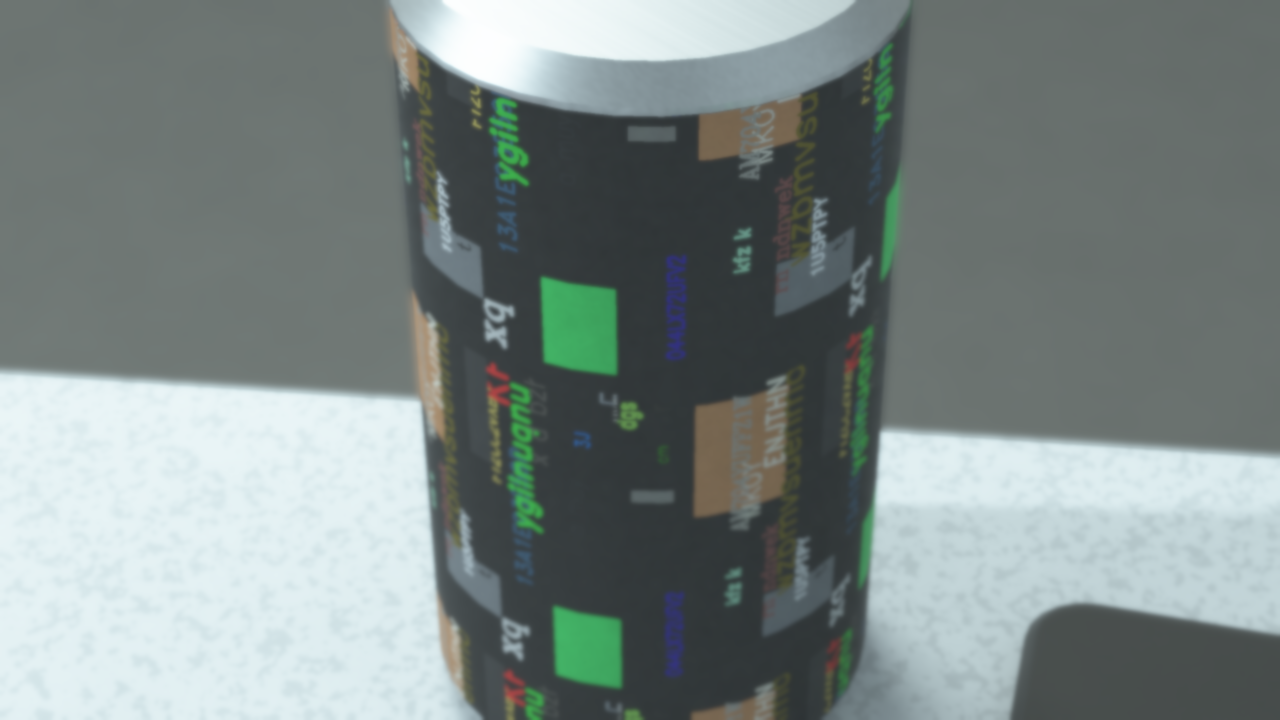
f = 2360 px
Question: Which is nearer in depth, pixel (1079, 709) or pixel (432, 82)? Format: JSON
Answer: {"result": "pixel (432, 82)"}

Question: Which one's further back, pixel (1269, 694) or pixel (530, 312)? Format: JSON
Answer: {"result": "pixel (1269, 694)"}

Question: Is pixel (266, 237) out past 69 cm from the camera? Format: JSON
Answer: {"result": true}

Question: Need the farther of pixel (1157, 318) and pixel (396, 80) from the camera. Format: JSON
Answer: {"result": "pixel (1157, 318)"}

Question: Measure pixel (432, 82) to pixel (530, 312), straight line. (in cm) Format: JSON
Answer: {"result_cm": 3.1}

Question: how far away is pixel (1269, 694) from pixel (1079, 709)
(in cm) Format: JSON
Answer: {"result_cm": 2.9}

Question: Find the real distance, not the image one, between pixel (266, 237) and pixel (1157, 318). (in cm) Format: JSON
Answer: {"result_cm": 56.5}

